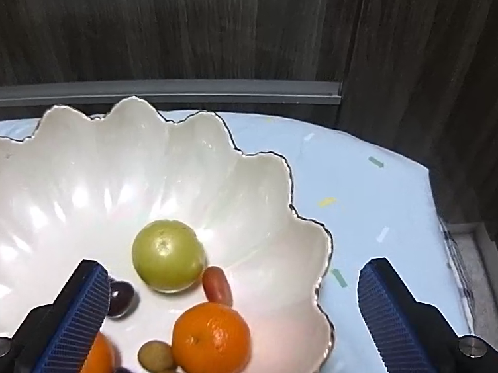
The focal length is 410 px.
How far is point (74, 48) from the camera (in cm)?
48.4
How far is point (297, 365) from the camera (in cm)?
19.1
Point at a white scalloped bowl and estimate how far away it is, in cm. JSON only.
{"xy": [70, 194], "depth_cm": 30.6}
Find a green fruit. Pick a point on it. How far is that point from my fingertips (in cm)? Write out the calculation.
Where the fingertips would meet: at (236, 267), depth ≈ 12.9 cm
Green fruit: at (166, 250), depth ≈ 24.6 cm
Forward = object depth - fingertip depth = 24.6 - 12.9 = 11.7 cm
Right of the fingertips ≈ -4.2 cm
Down from the fingertips ≈ 2.2 cm
Straight-line distance = √(forward² + right² + down²) = √(11.7² + (-4.2)² + 2.2²) = 12.6 cm
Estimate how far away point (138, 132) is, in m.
0.307
